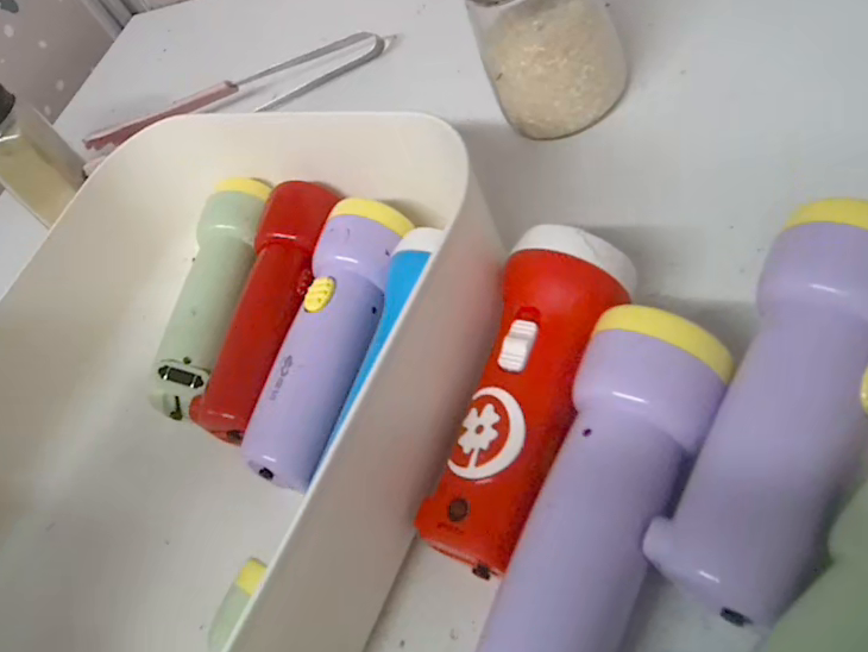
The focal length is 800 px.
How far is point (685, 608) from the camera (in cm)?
24.4
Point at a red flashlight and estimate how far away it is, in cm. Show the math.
Position in the image: (302, 205)
Endpoints: (217, 435), (311, 183)
Span in the image = sqrt((311 - 217)^2 + (435 - 183)^2) = 269 px
Physical span ≈ 12.2 cm
Distance from the camera = focal length * physical span / span in the image = 800 * 12.2 / 269 = 36.3 cm
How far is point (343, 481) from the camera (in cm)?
25.1
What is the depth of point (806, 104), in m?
0.331
